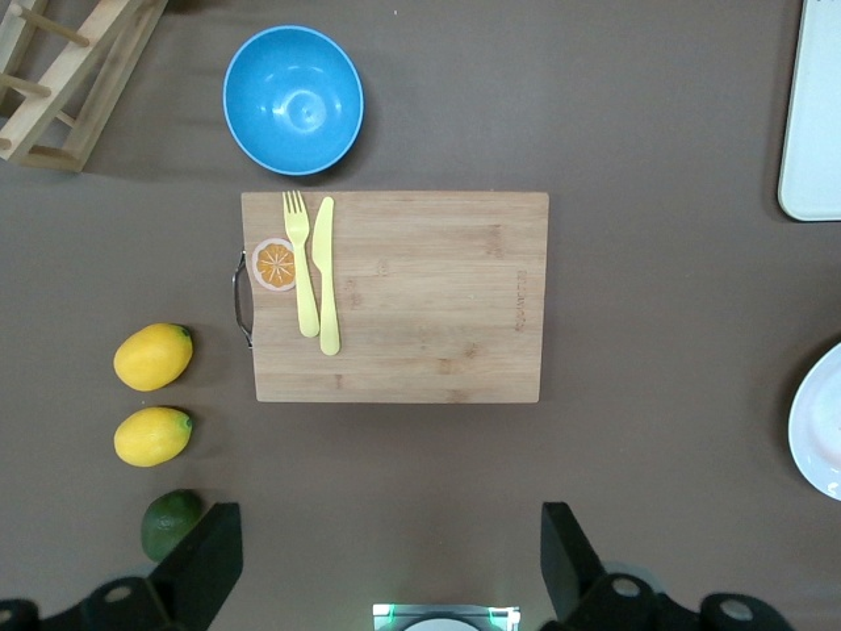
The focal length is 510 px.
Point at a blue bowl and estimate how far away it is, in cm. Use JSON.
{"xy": [292, 99], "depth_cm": 51.9}
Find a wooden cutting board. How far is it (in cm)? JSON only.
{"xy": [421, 303], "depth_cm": 56.3}
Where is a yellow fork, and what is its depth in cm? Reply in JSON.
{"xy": [300, 270], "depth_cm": 54.8}
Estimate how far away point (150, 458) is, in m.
0.564
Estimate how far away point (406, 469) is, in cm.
61.9
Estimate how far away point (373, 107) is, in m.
0.532
